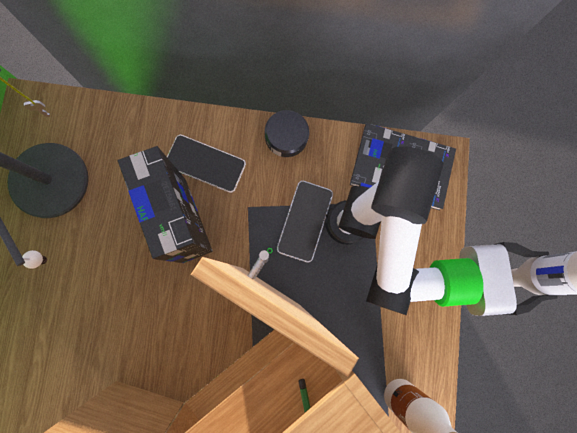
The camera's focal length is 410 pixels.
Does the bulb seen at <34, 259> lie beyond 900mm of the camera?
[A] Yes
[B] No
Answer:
B
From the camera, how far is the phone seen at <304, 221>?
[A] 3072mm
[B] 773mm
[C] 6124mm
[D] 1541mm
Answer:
B
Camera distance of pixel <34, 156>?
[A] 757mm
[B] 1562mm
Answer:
A
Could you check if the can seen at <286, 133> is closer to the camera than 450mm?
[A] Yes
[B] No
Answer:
B
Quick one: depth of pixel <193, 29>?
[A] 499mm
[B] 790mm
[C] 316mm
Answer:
B
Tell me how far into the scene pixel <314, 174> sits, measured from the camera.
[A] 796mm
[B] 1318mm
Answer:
A
